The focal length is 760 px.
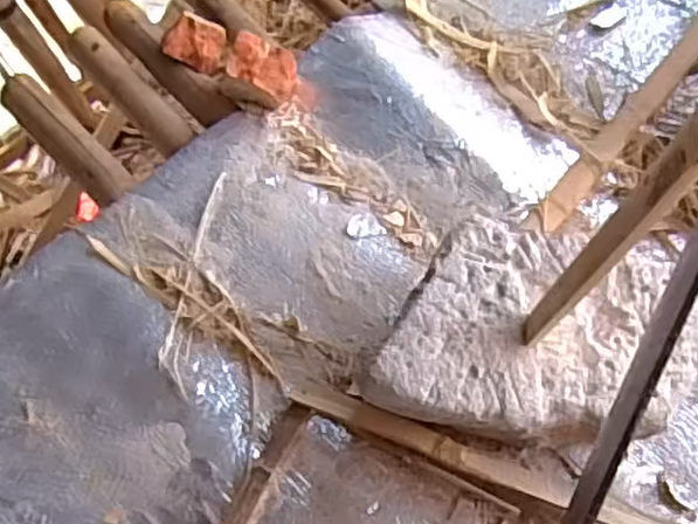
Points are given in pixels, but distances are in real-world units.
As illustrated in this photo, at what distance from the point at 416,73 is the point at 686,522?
0.477 metres

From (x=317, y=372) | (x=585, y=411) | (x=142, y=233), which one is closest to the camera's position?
(x=585, y=411)

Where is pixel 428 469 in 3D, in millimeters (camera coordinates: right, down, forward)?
(62, 161, 574)

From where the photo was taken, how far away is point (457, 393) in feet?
1.649

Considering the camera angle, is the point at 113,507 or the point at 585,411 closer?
the point at 585,411

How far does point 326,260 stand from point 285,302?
0.051 m

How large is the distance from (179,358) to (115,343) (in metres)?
0.057

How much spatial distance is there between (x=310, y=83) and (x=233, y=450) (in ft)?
1.206

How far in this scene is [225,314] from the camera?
0.651 metres

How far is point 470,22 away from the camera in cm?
80.5

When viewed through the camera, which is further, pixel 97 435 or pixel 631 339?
pixel 97 435

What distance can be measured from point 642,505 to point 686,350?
126 mm

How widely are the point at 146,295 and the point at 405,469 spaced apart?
0.882ft

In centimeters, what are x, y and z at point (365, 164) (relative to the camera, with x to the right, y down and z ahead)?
(1.6, -9.0, 71.2)

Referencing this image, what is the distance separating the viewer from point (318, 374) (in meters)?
0.620

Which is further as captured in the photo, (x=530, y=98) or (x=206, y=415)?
(x=530, y=98)

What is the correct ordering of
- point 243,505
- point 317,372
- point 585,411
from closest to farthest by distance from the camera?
1. point 585,411
2. point 243,505
3. point 317,372

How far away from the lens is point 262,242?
682 mm

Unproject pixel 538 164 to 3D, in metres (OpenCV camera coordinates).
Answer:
(0.176, -0.090, 0.697)

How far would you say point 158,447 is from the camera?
60.0cm

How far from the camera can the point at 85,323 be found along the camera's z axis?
656 mm

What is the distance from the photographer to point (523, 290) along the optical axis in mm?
527

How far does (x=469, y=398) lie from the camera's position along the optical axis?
0.502 metres
